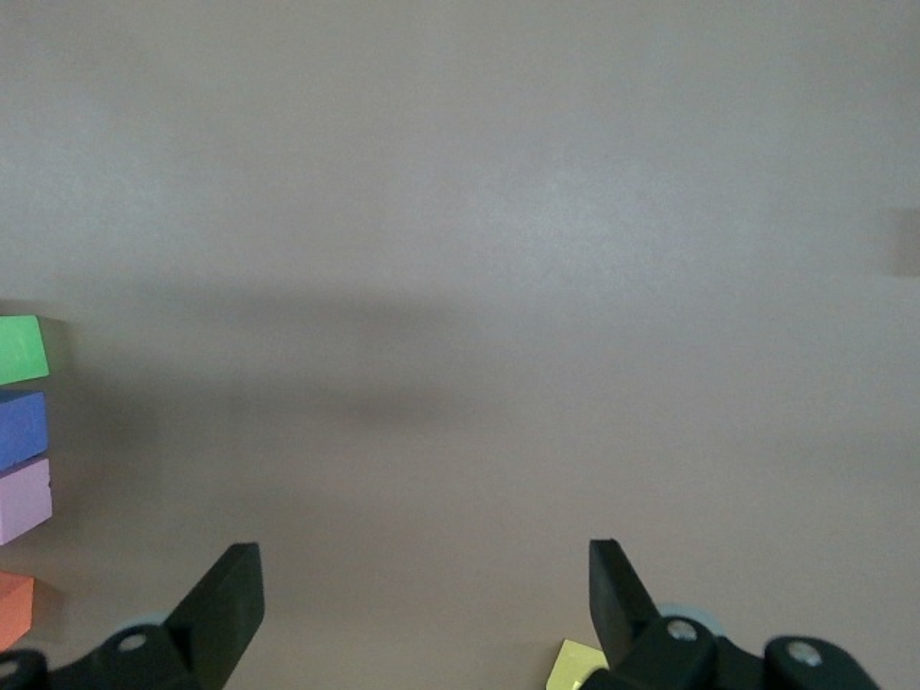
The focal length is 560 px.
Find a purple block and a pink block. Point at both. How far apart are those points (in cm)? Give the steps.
Purple block: at (23, 423), depth ≈ 51.7 cm
Pink block: at (26, 480), depth ≈ 51.9 cm
Offset in the image plane ≈ 5.5 cm
Depth offset = 51.9 - 51.7 = 0.2 cm
Distance = √(offset in the image plane² + depth offset²) = √(5.5² + 0.2²) = 5.5 cm
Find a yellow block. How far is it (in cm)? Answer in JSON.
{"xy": [580, 660], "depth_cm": 54.7}
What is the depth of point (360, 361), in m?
0.52
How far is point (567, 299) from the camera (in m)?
0.51
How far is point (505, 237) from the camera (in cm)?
50.2
